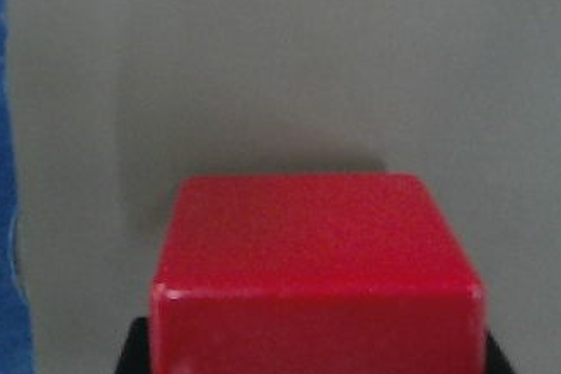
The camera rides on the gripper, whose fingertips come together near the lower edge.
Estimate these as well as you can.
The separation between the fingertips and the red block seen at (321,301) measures 51 millimetres.
